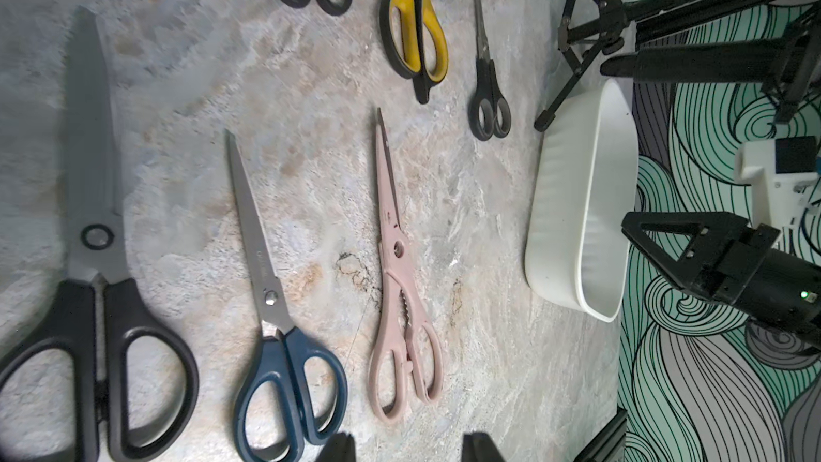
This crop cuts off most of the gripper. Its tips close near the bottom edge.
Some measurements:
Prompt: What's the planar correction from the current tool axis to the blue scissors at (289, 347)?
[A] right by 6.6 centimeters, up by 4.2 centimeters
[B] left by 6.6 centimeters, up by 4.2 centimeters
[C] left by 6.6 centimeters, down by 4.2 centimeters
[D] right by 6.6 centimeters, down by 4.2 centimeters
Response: [C] left by 6.6 centimeters, down by 4.2 centimeters

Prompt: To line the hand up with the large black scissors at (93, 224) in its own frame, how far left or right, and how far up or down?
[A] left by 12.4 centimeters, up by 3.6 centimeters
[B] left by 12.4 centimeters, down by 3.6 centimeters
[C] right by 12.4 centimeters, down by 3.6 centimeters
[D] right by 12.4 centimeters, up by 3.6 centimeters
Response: [A] left by 12.4 centimeters, up by 3.6 centimeters

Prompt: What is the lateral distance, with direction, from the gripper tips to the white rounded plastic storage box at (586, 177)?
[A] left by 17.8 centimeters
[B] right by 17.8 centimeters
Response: [B] right by 17.8 centimeters

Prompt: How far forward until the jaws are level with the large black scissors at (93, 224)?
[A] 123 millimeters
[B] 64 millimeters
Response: [B] 64 millimeters

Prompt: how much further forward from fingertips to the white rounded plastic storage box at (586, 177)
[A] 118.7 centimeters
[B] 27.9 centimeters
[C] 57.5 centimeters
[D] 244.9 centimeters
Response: [B] 27.9 centimeters

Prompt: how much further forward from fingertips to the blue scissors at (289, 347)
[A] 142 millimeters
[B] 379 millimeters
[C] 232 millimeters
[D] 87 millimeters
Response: [D] 87 millimeters

